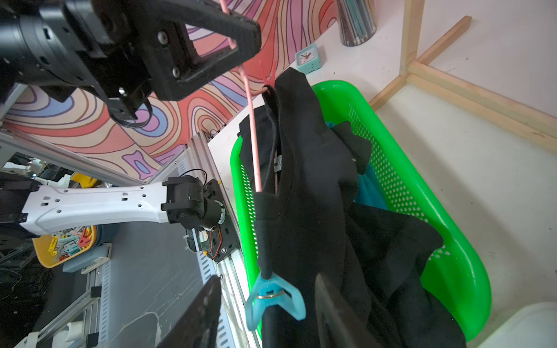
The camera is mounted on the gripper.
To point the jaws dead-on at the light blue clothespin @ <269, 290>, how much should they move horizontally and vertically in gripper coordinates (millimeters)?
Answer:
left by 5 mm, down by 28 mm
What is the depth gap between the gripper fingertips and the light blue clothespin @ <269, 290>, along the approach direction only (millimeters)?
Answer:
17 mm
